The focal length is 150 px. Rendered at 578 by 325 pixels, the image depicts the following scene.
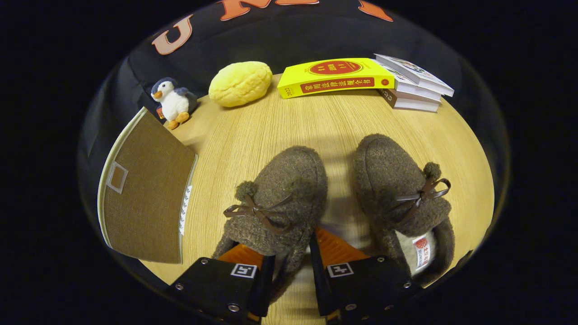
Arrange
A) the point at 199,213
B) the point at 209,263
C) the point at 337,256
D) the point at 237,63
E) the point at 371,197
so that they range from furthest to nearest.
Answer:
the point at 237,63 → the point at 199,213 → the point at 371,197 → the point at 337,256 → the point at 209,263

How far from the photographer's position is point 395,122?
226mm

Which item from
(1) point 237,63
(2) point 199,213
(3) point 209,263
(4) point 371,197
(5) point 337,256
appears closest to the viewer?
(3) point 209,263

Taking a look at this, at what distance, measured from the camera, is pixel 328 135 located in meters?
0.24

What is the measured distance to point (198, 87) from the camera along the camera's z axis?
1.688ft

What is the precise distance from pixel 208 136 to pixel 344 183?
313mm

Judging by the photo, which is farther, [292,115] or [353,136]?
[292,115]

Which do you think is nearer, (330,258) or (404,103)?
(330,258)

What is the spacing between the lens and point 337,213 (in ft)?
0.56

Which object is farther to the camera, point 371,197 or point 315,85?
point 315,85

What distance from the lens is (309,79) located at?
264 millimetres

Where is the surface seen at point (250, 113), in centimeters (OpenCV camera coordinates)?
(-9.9, -14.8, 31.3)

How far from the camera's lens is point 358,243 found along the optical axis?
0.14 meters

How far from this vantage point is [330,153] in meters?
0.22

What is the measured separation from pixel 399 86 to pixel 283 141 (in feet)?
0.96

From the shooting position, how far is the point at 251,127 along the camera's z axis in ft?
0.93

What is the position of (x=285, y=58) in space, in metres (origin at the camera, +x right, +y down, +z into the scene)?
(-0.029, -0.466, 0.396)

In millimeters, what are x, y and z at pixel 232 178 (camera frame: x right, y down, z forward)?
(-99, 19, 229)

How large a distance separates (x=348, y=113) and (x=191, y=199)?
1.157ft

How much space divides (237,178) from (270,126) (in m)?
0.13

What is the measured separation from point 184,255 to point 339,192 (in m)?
0.30

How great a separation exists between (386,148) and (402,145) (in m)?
0.11

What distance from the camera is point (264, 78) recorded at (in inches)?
11.14
